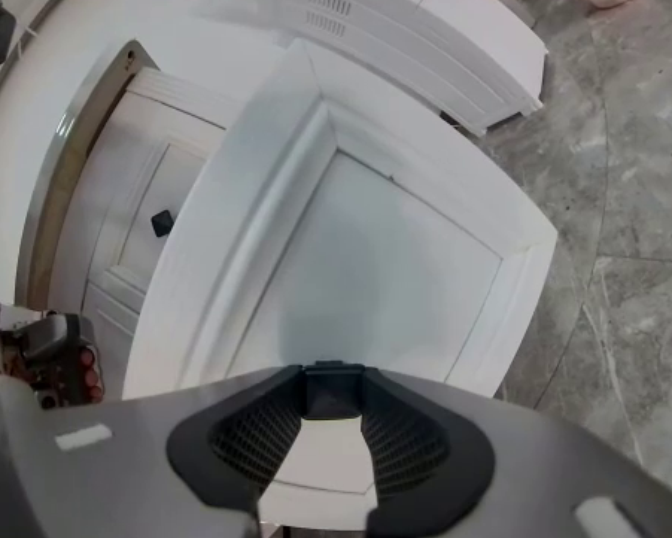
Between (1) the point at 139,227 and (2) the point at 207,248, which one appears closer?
(2) the point at 207,248

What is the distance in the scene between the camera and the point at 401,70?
533mm

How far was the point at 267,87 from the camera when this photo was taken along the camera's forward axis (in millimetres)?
92

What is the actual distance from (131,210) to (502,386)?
2.069 ft

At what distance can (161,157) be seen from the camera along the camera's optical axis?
0.824 feet

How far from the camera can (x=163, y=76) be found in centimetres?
23.0

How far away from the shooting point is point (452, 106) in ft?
1.88

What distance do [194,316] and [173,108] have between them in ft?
1.13

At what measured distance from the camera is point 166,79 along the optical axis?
232 mm

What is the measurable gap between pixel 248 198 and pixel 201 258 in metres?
0.04

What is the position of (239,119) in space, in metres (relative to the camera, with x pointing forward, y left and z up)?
(0.092, 0.047, 0.072)

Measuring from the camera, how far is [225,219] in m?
0.10

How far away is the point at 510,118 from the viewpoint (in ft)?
1.63

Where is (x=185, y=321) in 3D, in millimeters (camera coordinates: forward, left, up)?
(97, 73, -26)

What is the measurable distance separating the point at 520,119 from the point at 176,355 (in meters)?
0.84

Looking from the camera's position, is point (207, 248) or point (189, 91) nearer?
point (207, 248)

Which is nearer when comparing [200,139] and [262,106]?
[262,106]
